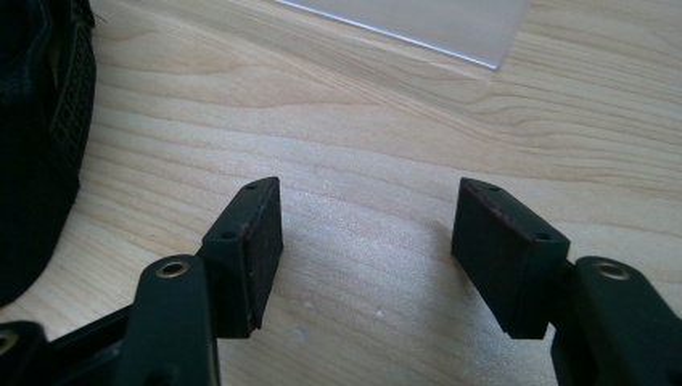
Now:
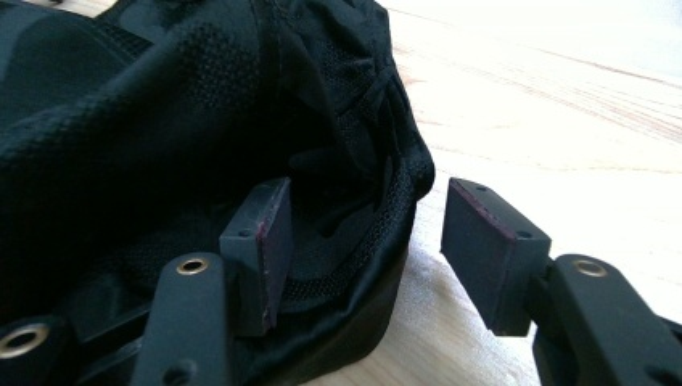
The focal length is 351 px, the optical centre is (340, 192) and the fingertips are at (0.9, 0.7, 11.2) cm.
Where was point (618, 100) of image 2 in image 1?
[327, 45]
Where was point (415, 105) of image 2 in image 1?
[139, 54]
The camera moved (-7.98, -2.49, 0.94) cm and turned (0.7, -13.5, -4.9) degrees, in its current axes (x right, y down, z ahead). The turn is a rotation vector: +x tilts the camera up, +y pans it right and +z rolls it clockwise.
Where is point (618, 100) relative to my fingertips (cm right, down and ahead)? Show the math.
In image 1: (327, 45)
Lens distortion: small
Corrected for the turn = (327, 45) rotated by (-0.7, 13.5, 4.9) degrees = (423, 50)
Disparity in x = 423 - 618 = -195 px
Pixels from centre = 423 - 340 = 83 px
Depth = (focal length * move right - pixels from centre * move ahead) / disparity = (351 * (-7.98) - 83 * 0.94) / (-195) = (-2800.98 - 78.02) / (-195) = -2879 / (-195) = 14.8 cm
Right of the camera ≈ 11.9 cm
Down from the camera ≈ -3.9 cm
Offset = (right, down, depth) - fingertips = (11.9, -3.9, 14.8) - (0.9, 0.7, 11.2) = (11.0, -4.6, 3.6) cm
Between the fingers? no
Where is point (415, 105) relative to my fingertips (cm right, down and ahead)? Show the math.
In image 1: (139, 54)
Lens distortion: small
Corrected for the turn = (139, 54) rotated by (-0.7, 13.5, 4.9) degrees = (249, 60)
Disparity in x = 249 - 415 = -166 px
Pixels from centre = 249 - 340 = -91 px
Depth = (focal length * move right - pixels from centre * move ahead) / disparity = (351 * (-7.98) - (-91) * 0.94) / (-166) = (-2800.98 - (-85.54)) / (-166) = -2715.44 / (-166) = 16.4 cm
Right of the camera = (x - centre x) * depth / focal length = (415 - 340) * 16.4 / 351 = 3.5 cm
Down from the camera = (y - centre y) * depth / focal length = (105 - 192) * 16.4 / 351 = -4.1 cm
Offset = (right, down, depth) - fingertips = (3.5, -4.1, 16.4) - (0.9, 0.7, 11.2) = (2.6, -4.8, 5.2) cm
Between the fingers? no
